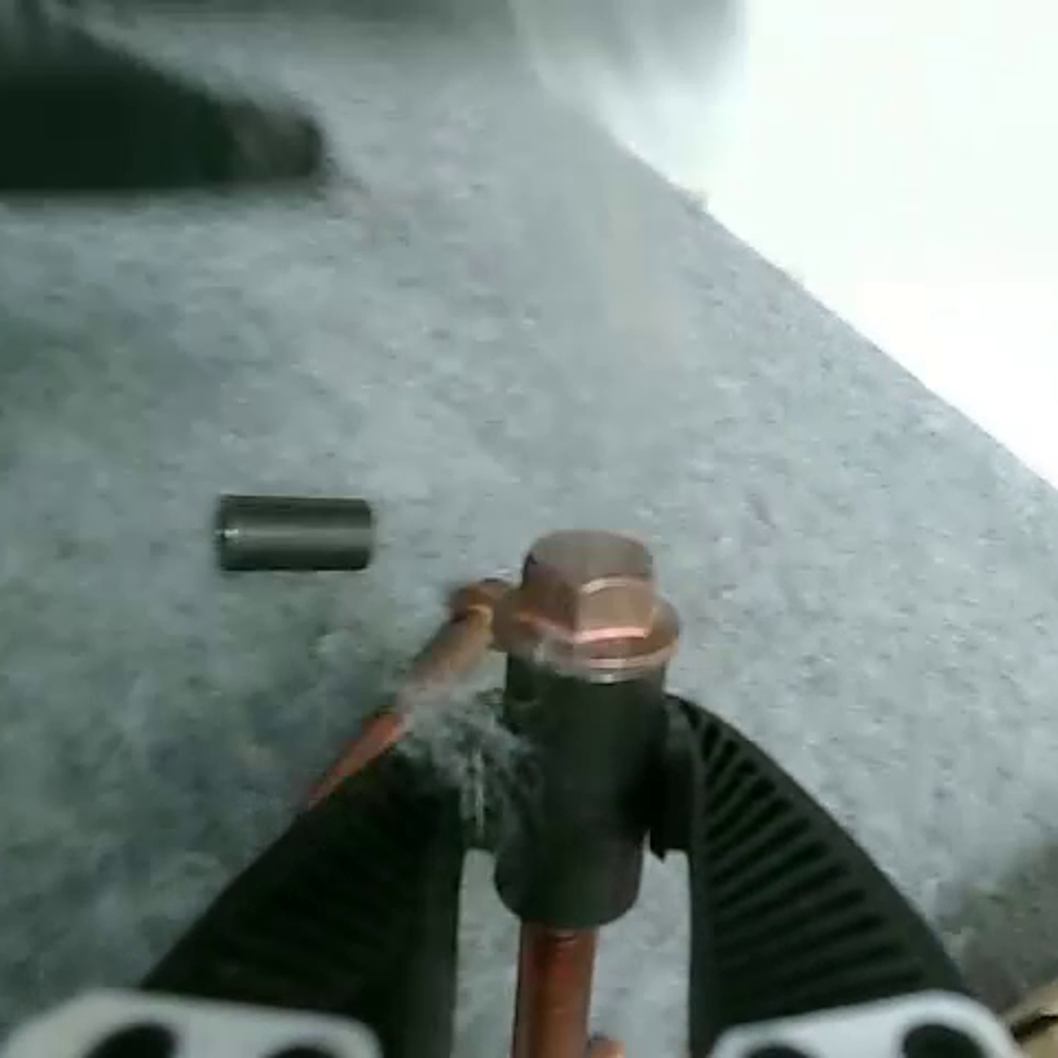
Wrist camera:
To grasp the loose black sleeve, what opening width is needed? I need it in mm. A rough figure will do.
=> 17 millimetres.
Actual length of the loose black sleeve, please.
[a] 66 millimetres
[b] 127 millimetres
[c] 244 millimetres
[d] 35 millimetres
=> [d] 35 millimetres
